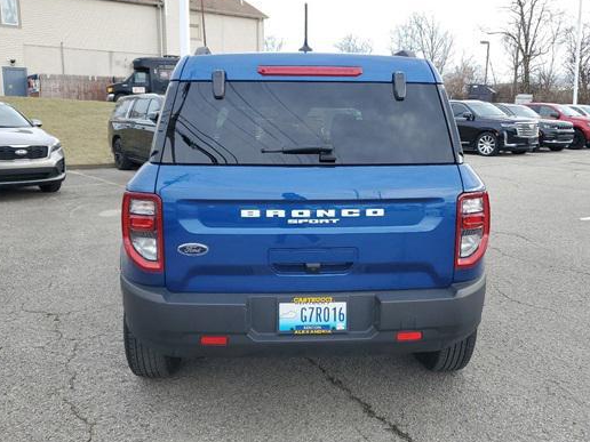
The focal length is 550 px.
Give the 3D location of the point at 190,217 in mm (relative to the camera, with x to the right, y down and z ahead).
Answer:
(-491, -17, 2574)

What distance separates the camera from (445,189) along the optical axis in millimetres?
2677

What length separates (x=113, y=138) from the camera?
531 inches

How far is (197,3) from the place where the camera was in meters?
39.4

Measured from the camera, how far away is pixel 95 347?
12.5 ft

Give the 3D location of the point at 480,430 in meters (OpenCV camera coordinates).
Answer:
(0.96, 1.08, 2.87)

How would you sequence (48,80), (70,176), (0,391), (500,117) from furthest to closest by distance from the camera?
(48,80), (500,117), (70,176), (0,391)

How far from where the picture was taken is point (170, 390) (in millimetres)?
3246

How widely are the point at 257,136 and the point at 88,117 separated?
20.8 m

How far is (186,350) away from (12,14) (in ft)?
120

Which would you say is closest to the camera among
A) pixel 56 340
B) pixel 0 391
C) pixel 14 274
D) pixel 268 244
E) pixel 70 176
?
pixel 268 244

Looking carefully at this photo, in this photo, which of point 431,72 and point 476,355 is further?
point 476,355

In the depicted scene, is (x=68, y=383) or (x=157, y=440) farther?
(x=68, y=383)

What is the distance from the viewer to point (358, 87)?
285cm

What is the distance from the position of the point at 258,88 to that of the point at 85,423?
1968 mm

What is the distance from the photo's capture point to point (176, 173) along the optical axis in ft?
8.63

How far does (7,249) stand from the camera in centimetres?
629

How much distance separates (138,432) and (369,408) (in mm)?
1234

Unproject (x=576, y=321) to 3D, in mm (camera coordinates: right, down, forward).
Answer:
(2239, 797, 4360)

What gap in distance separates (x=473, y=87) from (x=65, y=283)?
36121 mm

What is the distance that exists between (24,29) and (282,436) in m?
36.4

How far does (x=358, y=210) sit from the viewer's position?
103 inches

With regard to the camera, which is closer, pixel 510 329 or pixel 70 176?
pixel 510 329
